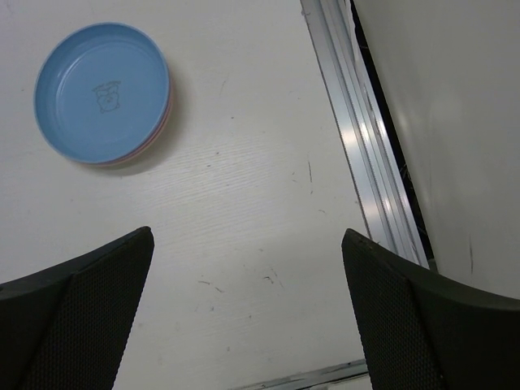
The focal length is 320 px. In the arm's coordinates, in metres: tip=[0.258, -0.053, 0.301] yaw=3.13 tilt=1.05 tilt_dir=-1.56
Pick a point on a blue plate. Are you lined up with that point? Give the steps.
Blue plate: pixel (101, 93)
Going straight down, the gripper lands at: (263, 246)
Gap right in the image ≈ -0.237 m
Gap up in the image ≈ 0.217 m
Image right, in the arm's axes = (cos(yaw), sin(yaw)) = (cos(3.13), sin(3.13)) = (-1.000, 0.012)
Image up, in the arm's axes = (-sin(yaw), cos(yaw)) = (-0.012, -1.000)
Move = gap right × image right + gap up × image up = -0.237 × (-1.000, 0.012) + 0.217 × (-0.012, -1.000) = (0.234, -0.220) m
New position = tip + move = (0.258, -0.053) + (0.234, -0.220) = (0.492, -0.273) m
Distance to move = √(0.234² + (-0.220)²) = 0.321 m
Lined up (within 0.02 m)? 0.321 ≥ 0.02, so no
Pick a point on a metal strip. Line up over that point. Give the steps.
Metal strip: pixel (383, 201)
Going straight down, the gripper lands at: (263, 246)
Gap right in the image ≈ 0.169 m
Gap up in the image ≈ 0.066 m
Image right, in the arm's axes = (cos(yaw), sin(yaw)) = (cos(3.13), sin(3.13)) = (-1.000, 0.012)
Image up, in the arm's axes = (-sin(yaw), cos(yaw)) = (-0.012, -1.000)
Move = gap right × image right + gap up × image up = 0.169 × (-1.000, 0.012) + 0.066 × (-0.012, -1.000) = (-0.170, -0.064) m
New position = tip + move = (0.258, -0.053) + (-0.170, -0.064) = (0.088, -0.117) m
Distance to move = √((-0.170)² + (-0.064)²) = 0.182 m
Lined up to begin with (within 0.02 m)? 0.182 ≥ 0.02, so no
